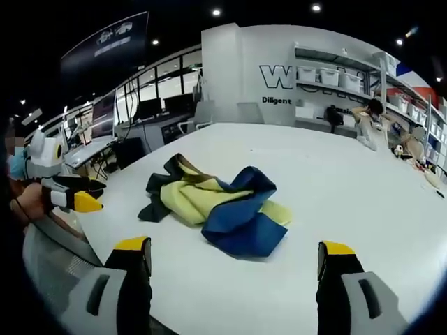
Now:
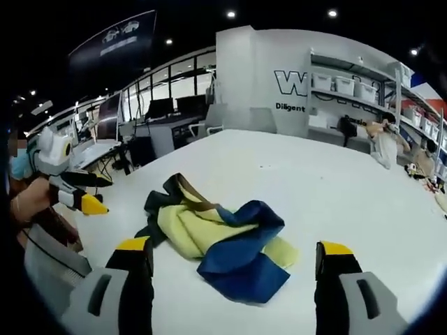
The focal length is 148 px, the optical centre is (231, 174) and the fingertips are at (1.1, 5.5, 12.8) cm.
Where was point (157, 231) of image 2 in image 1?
[160, 207]
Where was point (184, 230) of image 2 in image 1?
[187, 200]
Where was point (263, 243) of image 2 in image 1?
[260, 203]
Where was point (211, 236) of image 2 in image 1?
[212, 202]
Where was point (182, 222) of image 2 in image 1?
[184, 194]
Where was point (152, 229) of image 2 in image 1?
[156, 206]
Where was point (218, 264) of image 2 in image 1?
[220, 224]
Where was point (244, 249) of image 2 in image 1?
[243, 209]
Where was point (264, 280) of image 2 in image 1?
[264, 235]
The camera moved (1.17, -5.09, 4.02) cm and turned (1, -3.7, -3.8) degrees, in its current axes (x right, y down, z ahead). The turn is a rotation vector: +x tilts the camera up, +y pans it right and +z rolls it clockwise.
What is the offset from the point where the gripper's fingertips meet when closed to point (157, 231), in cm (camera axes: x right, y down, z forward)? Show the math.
Match in image 1: (160, 207)
Lens distortion: too large to triangulate
Depth by eye ~ 26.2 cm
Right of the camera ~ -15.3 cm
Down from the camera ~ 11.7 cm
Offset = (right, down, depth) - fingertips = (-15.3, 11.7, 26.2) - (1.1, 5.5, 12.8) = (-16.4, 6.2, 13.4) cm
If I closed now, would that point be between the fingertips? no
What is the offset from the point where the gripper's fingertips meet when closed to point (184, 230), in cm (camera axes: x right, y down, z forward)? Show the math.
Match in image 1: (187, 200)
Lens distortion: too large to triangulate
Depth by eye ~ 25.2 cm
Right of the camera ~ -8.7 cm
Down from the camera ~ 10.4 cm
Offset = (right, down, depth) - fingertips = (-8.7, 10.4, 25.2) - (1.1, 5.5, 12.8) = (-9.8, 4.9, 12.4) cm
If I closed now, would that point be between the fingertips? no
